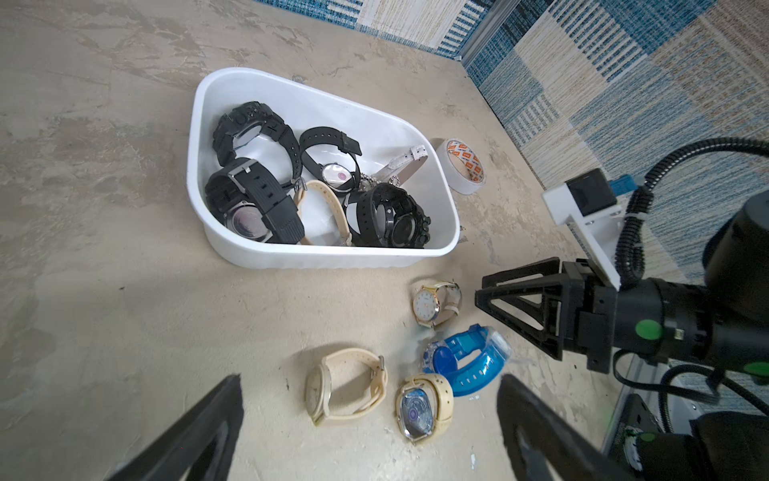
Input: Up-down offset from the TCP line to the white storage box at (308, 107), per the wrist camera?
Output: 7.1cm up
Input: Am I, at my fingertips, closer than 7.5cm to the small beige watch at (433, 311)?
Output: No
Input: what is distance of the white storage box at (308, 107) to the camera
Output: Approx. 27.1cm
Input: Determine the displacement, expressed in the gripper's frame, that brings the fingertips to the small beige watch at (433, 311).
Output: 6.1cm right / 9.6cm down / 14.1cm forward
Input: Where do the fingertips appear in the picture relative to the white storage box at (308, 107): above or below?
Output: Below
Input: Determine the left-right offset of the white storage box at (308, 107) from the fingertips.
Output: 6.3cm left
